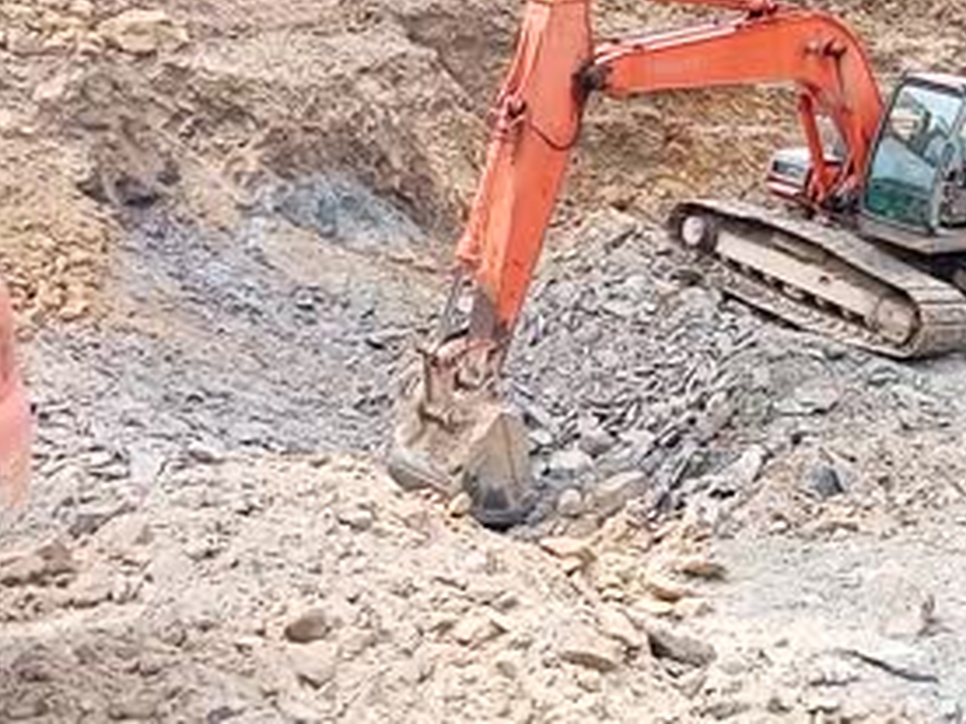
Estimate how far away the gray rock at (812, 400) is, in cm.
1118.0
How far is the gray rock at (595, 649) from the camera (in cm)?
782.8
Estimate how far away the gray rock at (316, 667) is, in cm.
742.2
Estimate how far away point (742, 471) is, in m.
10.62
